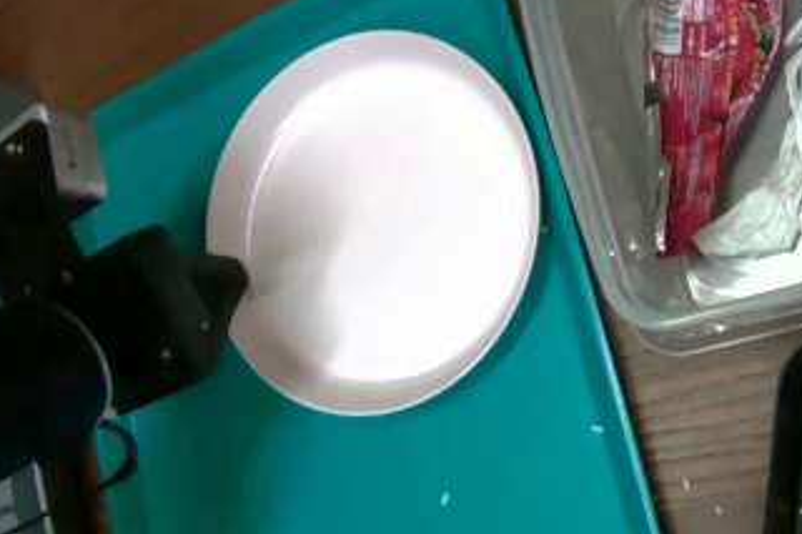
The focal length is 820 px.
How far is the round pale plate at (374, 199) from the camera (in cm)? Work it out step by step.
Real size: about 18.7 cm
Opposite edges: (372, 33), (372, 412)
Size in pixels = 412 - 33 = 379 px
Depth = focal length * real size / size in pixels = 820 * 18.7 / 379 = 40.5 cm
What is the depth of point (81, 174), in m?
0.340
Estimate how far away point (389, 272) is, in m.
0.406
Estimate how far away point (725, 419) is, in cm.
34.5
